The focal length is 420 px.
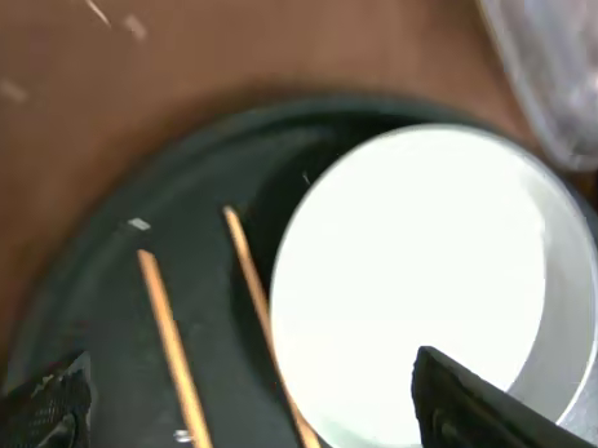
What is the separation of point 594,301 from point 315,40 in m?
0.22

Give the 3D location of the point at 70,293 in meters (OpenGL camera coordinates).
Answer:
(-0.118, -0.036, -0.206)

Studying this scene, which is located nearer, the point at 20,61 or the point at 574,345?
the point at 20,61

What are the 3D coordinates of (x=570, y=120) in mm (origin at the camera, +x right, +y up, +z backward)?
(170, 65, -281)

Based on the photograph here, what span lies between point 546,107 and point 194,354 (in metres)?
0.26

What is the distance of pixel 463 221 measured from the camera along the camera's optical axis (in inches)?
10.44

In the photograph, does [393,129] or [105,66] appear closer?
[105,66]

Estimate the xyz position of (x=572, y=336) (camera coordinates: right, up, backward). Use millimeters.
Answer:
(159, -66, -260)

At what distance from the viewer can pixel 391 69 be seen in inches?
10.37

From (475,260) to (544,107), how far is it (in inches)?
4.17

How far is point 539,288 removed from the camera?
0.888 feet

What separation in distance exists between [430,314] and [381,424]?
0.229ft

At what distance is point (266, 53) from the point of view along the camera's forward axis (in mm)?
245

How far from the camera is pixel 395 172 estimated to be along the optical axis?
0.26m

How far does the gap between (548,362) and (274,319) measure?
16.7 cm

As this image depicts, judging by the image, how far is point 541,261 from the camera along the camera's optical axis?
0.882 feet

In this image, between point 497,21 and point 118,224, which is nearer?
point 118,224

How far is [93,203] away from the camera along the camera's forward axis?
0.22m

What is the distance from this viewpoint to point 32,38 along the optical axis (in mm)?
215

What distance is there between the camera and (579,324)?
26.0 centimetres

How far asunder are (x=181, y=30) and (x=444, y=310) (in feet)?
0.74
